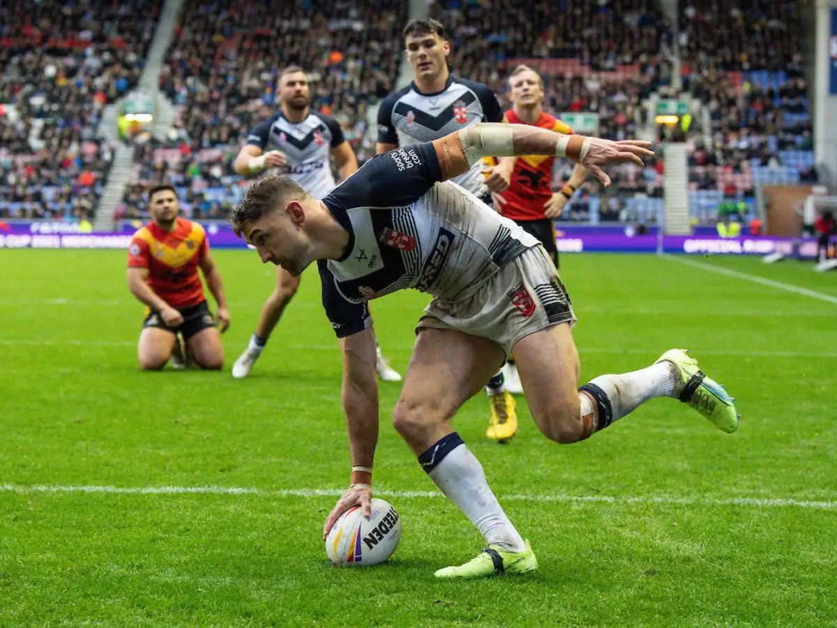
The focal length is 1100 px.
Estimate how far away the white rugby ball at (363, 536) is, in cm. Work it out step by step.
Edge pixels: (326, 537), (400, 537)
True size ≈ 30.3 cm
Apparent size = 400 − 326 = 74 px
Distance from the camera = focal length × true size / apparent size = 1100 × 30.3 / 74 = 450.4 cm
